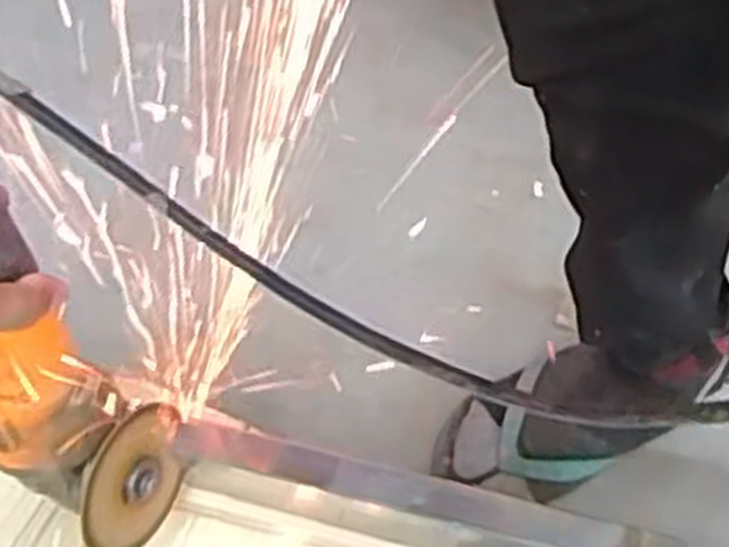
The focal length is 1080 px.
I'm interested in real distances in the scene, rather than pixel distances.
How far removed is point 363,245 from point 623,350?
0.33 m

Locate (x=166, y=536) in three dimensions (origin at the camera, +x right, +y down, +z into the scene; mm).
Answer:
(-121, 164, 706)

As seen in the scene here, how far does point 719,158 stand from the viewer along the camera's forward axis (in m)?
0.61

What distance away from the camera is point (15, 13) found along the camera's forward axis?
1.29 m

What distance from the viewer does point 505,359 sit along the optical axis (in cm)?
100.4

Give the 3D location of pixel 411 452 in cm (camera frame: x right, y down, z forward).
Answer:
(4.0, 14.4, 87.6)

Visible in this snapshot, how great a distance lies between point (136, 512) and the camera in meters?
0.65

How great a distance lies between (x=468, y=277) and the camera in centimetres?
102.4

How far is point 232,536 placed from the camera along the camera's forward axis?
0.70 m

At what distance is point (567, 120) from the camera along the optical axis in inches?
24.96

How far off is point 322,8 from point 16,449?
1.073ft

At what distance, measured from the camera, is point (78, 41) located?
51.44 inches

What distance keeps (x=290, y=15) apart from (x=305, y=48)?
0.077 ft

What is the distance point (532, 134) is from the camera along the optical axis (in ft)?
3.46

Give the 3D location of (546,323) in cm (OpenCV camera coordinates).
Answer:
(17.2, 4.7, 100.8)
